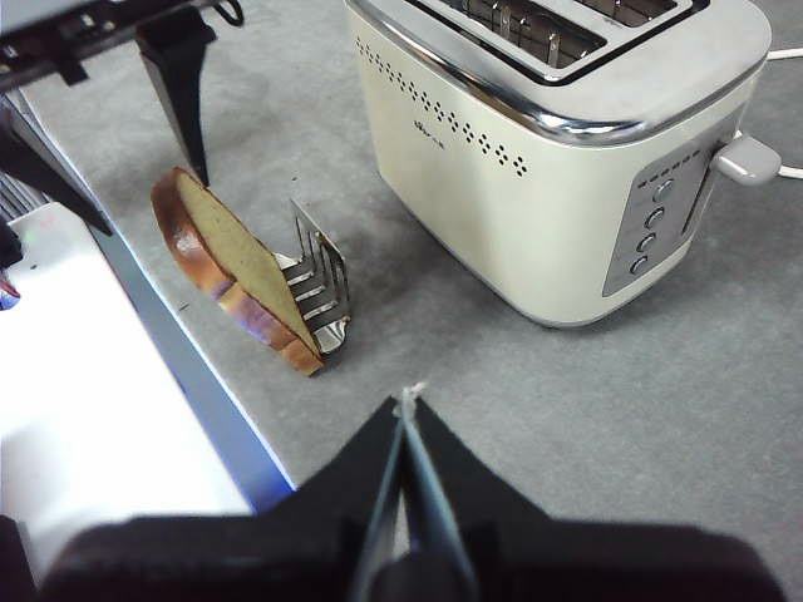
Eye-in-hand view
From the hand's current position, the toaster is to the right.
Compared with the fingertips, the rack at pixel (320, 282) sits off to the side by 7 centimetres to the left.
Only counting the approach direction, the bread is forward of the fingertip plane by 18 centimetres.
The gripper's vertical error to the toaster, expressed in its own frame, is 4 centimetres up.
From the hand's current position, the bread is to the left.
For alignment with the white ledge, the direction of travel is left.
